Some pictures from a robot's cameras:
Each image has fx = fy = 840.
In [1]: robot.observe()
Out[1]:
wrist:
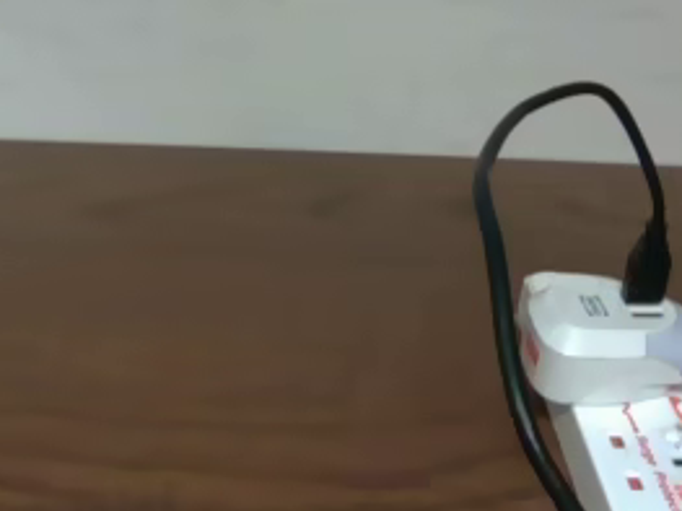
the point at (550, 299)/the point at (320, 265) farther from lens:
The point at (320, 265)
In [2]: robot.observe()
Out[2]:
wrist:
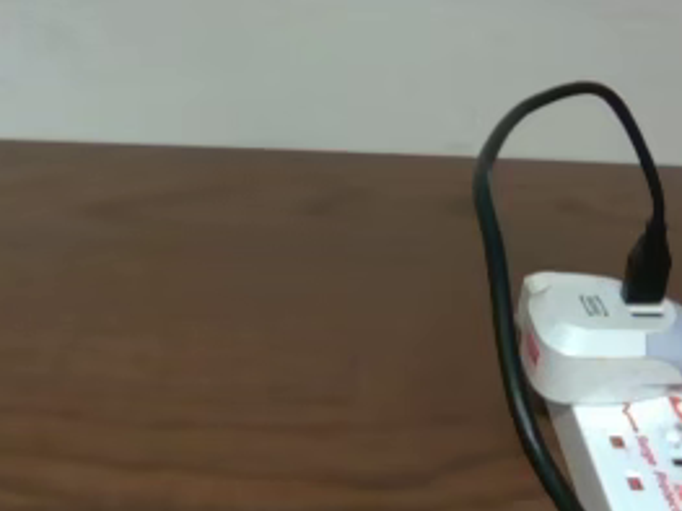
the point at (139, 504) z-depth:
314 mm
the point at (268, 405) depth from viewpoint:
366 mm
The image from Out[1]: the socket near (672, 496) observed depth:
297 mm
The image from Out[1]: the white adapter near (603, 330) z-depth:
333 mm
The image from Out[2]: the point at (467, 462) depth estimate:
338 mm
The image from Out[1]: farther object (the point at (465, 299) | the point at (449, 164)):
The point at (449, 164)
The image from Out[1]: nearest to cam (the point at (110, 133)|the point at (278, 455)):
The point at (278, 455)
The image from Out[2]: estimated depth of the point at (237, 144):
620 mm
